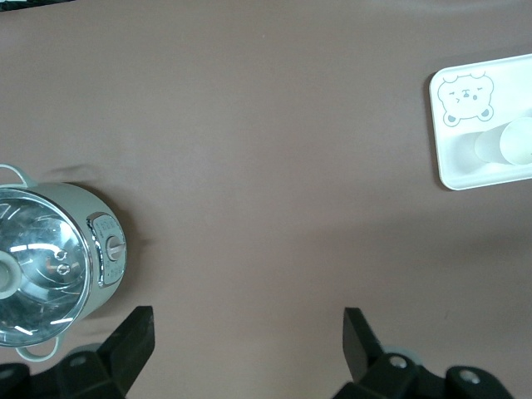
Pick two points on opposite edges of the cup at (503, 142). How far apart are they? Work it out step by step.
Actual span: about 6.1 cm
Opposite edges: (503, 125), (503, 163)
Apparent span = 163 - 125 = 38 px
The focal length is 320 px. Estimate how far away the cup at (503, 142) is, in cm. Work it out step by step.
Distance = focal length * actual span / apparent span = 320 * 6.1 / 38 = 51.4 cm
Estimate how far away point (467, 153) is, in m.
0.59
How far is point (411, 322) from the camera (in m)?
0.62
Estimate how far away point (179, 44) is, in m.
0.58
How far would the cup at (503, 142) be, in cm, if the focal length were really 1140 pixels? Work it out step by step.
Distance = focal length * actual span / apparent span = 1140 * 6.1 / 38 = 183.0 cm
